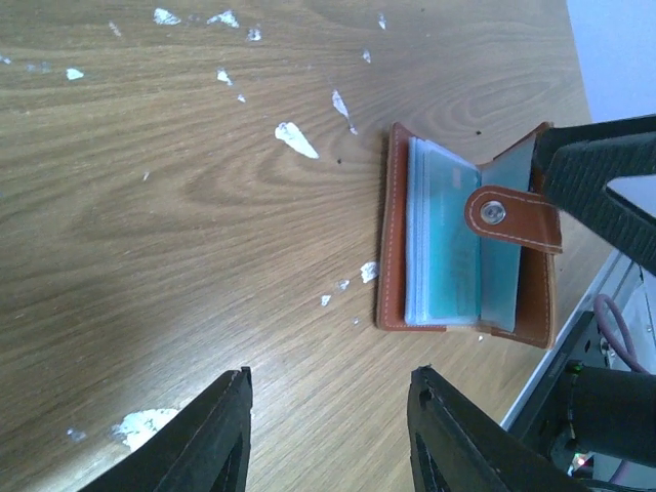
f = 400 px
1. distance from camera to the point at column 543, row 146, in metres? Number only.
0.159
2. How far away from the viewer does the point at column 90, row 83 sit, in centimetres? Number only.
12.0
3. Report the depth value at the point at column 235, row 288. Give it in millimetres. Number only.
146
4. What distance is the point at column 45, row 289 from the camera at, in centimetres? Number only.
10.9
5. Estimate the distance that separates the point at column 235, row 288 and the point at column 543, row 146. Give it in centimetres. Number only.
13.3
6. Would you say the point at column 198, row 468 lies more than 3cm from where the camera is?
yes
